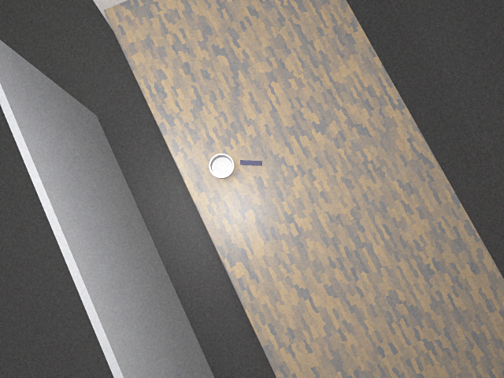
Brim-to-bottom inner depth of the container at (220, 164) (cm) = 2.8cm
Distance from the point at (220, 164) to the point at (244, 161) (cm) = 7.0cm
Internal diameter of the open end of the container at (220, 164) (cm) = 6.4cm
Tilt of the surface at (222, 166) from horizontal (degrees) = 0°
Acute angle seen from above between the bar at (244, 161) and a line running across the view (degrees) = 2°
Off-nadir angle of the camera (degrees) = 7°
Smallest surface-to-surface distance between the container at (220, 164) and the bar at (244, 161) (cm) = 2.0cm
